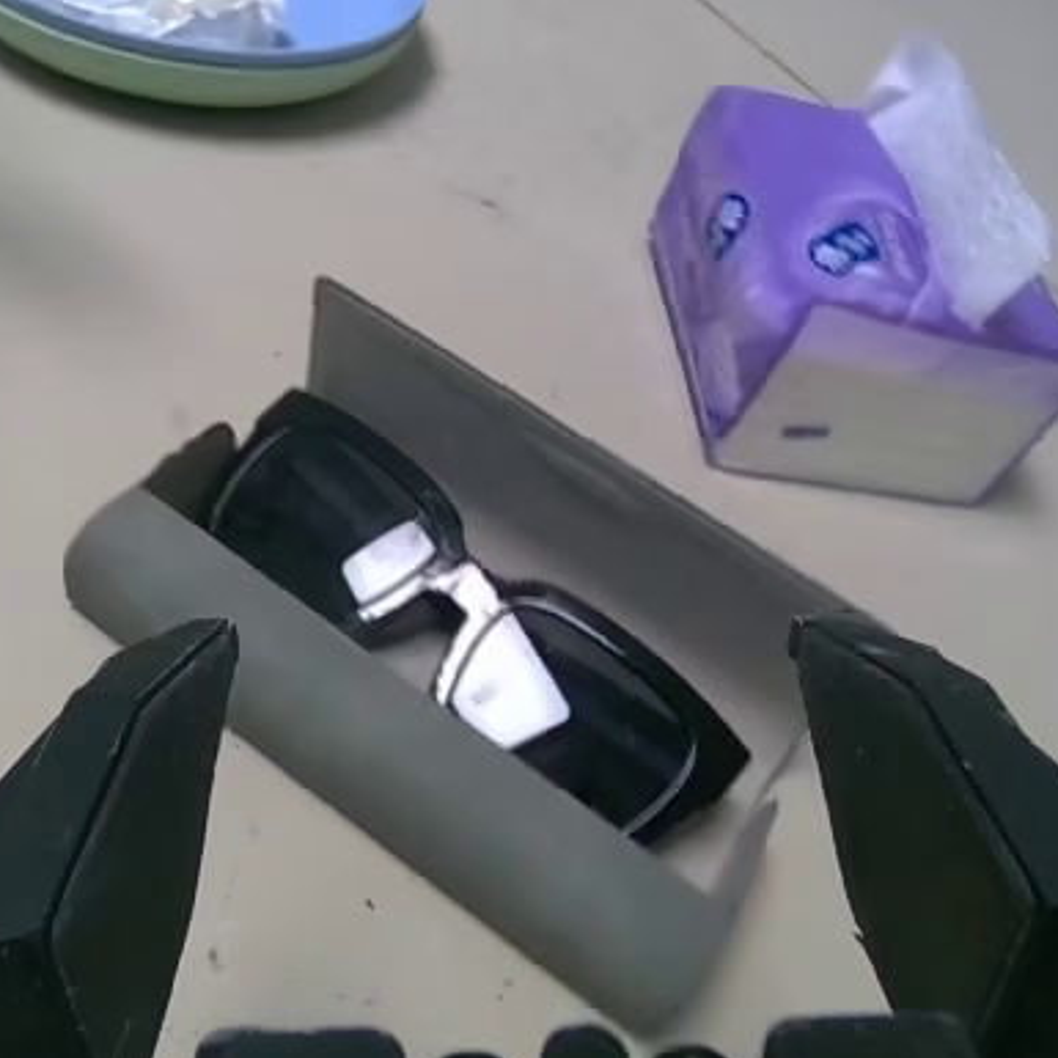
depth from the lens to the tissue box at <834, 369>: 29.6 centimeters.
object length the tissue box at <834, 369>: 14.2 centimeters.
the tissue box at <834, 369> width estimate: 8.6 centimeters.
